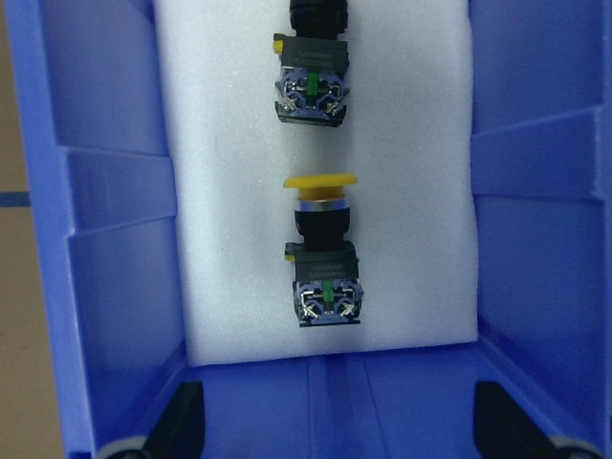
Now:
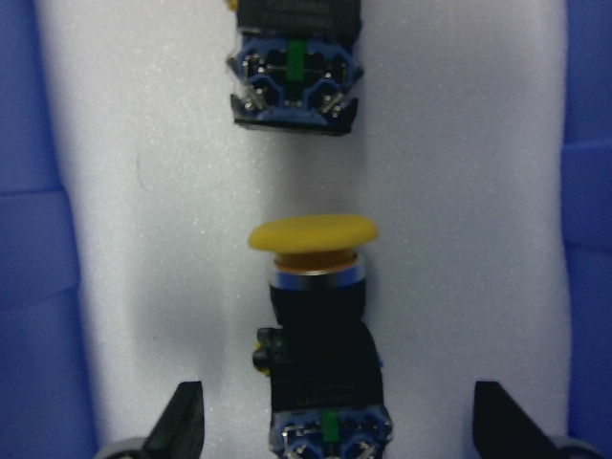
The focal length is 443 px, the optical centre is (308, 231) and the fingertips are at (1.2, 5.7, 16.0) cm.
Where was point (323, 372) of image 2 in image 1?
[324, 259]
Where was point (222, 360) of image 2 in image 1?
[263, 263]
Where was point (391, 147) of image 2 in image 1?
[367, 134]
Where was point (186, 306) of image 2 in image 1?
[242, 230]
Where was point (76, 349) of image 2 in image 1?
[174, 254]
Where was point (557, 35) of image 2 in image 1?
[467, 69]
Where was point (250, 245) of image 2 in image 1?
[282, 187]
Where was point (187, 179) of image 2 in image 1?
[245, 151]
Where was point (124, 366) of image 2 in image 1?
[202, 267]
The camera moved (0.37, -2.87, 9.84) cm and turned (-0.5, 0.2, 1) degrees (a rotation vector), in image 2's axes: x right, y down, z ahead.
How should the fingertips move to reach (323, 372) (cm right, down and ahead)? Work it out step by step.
Match in image 1: (324, 259)
Lens distortion: small
Without the rotation = (324, 259) rotated by (0.5, -0.2, -1) degrees = (323, 255)
Disparity in y = 255 − 372 = -117 px
Pixels from centre = 255 − 231 = 24 px
Depth = (focal length × move down − pixels from centre × move ahead) ÷ disparity = (443 × (-2.87) − 24 × 9.84) ÷ (-117) = (-1271.41 − 236.16) ÷ (-117) = -1507.57 ÷ (-117) = 12.9 cm
Right of the camera = (x − centre x) × depth ÷ focal length = (323 − 308) × 12.9 ÷ 443 = 0.4 cm
Down from the camera = (y − centre y) × depth ÷ focal length = (372 − 231) × 12.9 ÷ 443 = 4.1 cm
From the fingertips = (right, down, depth) − fingertips = (0.4, 4.1, 12.9) − (1.2, 5.7, 16.0) = (-0.8, -1.6, -3.1) cm
Between the fingers? no
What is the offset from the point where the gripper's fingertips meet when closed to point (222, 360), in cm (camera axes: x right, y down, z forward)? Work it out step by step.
Match in image 1: (263, 263)
Lens distortion: small
Without the rotation = (263, 263) rotated by (0.5, -0.2, -1) degrees = (262, 260)
Disparity in y = 260 − 360 = -100 px
Pixels from centre = 260 − 231 = 29 px
Depth = (focal length × move down − pixels from centre × move ahead) ÷ disparity = (443 × (-2.87) − 29 × 9.84) ÷ (-100) = (-1271.41 − 285.36) ÷ (-100) = -1556.77 ÷ (-100) = 15.6 cm
Right of the camera = (x − centre x) × depth ÷ focal length = (222 − 308) × 15.6 ÷ 443 = -3.0 cm
Down from the camera = (y − centre y) × depth ÷ focal length = (360 − 231) × 15.6 ÷ 443 = 4.5 cm
From the fingertips = (right, down, depth) − fingertips = (-3.0, 4.5, 15.6) − (1.2, 5.7, 16.0) = (-4.2, -1.2, -0.4) cm
Between the fingers? maybe
